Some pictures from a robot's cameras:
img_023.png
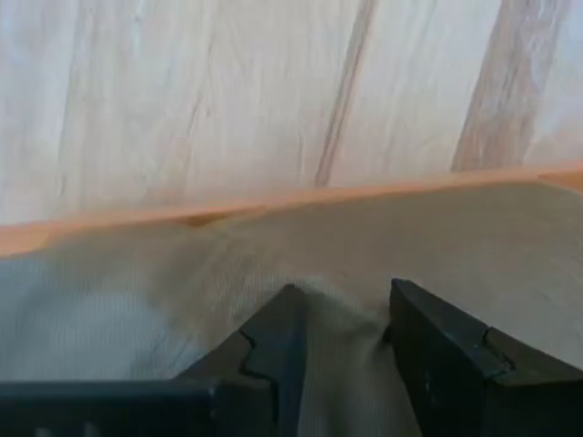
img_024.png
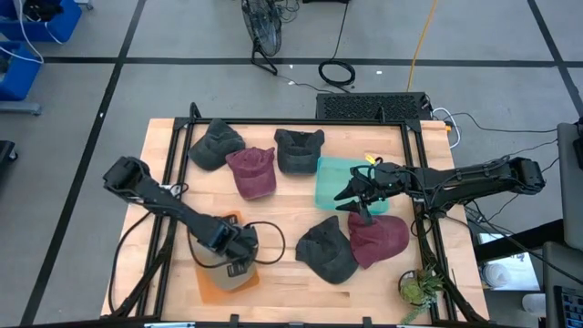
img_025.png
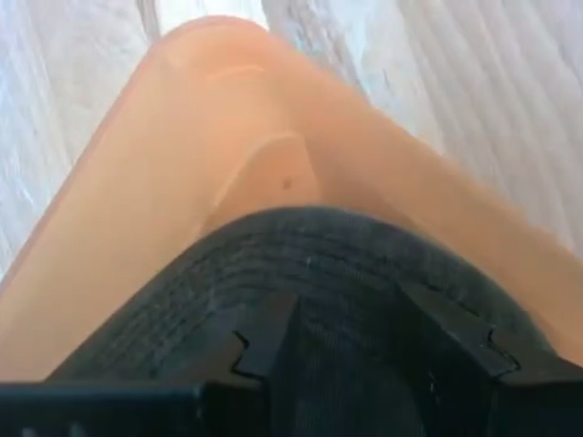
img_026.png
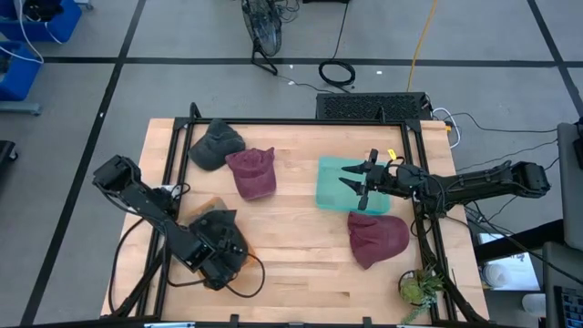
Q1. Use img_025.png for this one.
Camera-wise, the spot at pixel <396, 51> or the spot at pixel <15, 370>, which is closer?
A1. spot at pixel <396, 51>

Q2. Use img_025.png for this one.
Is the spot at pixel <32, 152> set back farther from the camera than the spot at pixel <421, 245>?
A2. yep

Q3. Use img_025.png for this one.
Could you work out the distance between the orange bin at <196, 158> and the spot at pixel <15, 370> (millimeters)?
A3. 121

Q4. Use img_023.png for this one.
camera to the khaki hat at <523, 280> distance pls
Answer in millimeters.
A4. 114

